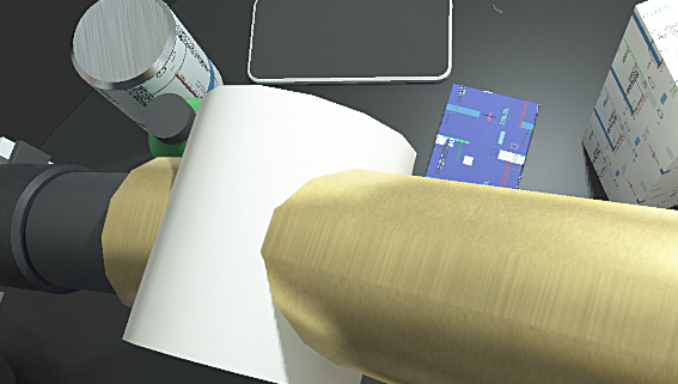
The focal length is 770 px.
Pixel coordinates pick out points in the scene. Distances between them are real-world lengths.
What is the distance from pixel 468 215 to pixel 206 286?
4.32 inches

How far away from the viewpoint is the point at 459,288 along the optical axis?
239mm

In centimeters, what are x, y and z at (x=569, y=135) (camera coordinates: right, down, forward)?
(16.9, -4.1, 55.6)

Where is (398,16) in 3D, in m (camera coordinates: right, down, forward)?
(0.047, -0.137, 0.596)

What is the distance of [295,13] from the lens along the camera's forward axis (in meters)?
0.611

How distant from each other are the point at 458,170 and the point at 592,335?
0.332 metres

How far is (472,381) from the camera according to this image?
24.1 cm

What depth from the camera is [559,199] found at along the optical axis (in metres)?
0.250

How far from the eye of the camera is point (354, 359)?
0.282 meters

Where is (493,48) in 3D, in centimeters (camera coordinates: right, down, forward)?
(11.9, -11.0, 58.4)

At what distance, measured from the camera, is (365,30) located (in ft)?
1.959

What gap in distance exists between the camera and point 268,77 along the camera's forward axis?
0.600 m

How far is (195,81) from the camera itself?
0.552 metres

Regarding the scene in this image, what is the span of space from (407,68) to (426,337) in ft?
1.193

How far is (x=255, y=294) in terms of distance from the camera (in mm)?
298
